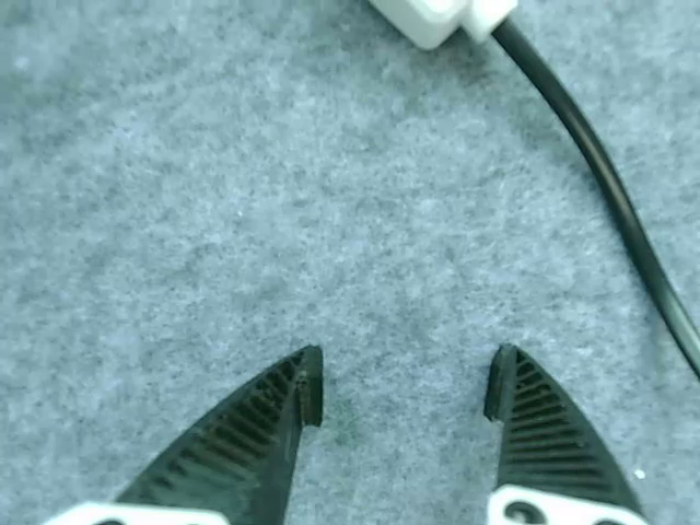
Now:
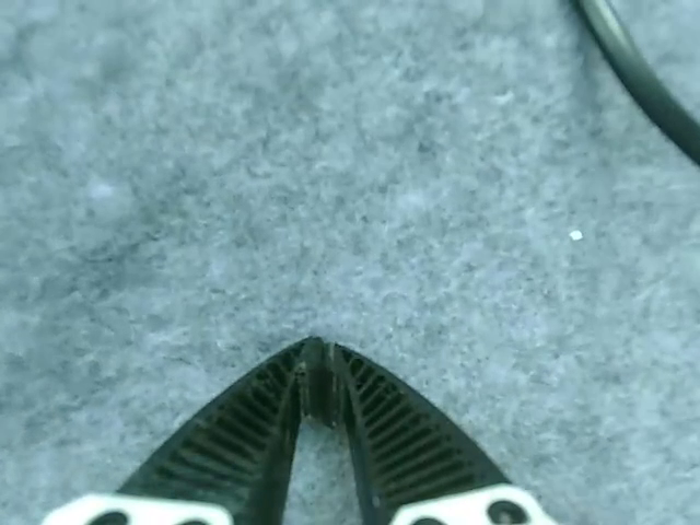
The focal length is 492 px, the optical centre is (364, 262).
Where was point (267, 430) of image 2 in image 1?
on the gripper
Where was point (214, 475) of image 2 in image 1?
on the gripper
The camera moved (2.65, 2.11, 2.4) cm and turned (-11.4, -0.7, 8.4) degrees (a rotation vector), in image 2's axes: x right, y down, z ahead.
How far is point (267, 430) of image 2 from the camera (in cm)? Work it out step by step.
In image 1: it moves with the camera, so can't triangulate
Depth ≈ 11.0 cm
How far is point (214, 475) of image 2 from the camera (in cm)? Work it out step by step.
In image 1: it moves with the camera, so can't triangulate
Depth ≈ 9.6 cm
